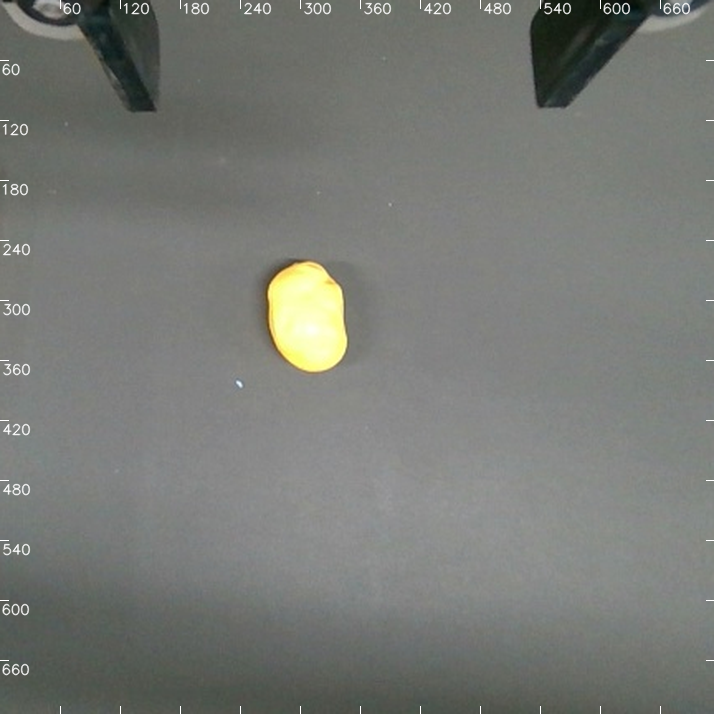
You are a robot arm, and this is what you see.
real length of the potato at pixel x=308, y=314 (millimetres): 93
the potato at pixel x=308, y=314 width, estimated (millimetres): 66
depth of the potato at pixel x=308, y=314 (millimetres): 535
